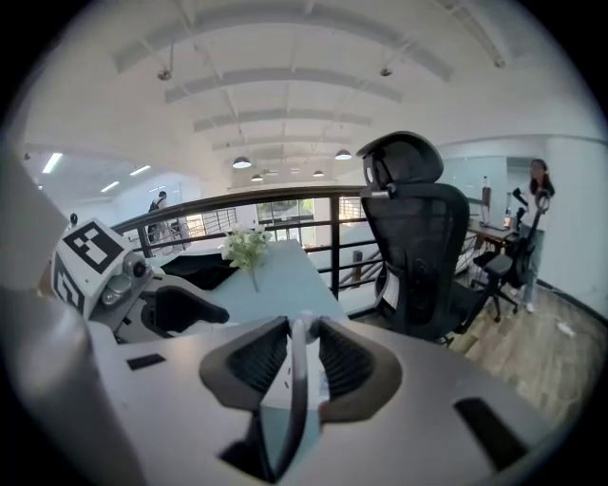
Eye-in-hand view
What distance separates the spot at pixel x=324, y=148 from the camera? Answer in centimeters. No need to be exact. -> 521 cm.
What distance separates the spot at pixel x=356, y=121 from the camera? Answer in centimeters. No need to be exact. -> 356 cm.
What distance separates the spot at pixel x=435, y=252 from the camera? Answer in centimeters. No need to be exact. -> 36 cm.
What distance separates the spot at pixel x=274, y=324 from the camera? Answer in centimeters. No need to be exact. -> 9 cm.
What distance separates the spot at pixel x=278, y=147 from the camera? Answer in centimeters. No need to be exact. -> 501 cm.
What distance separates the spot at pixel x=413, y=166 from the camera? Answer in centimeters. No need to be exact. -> 32 cm.
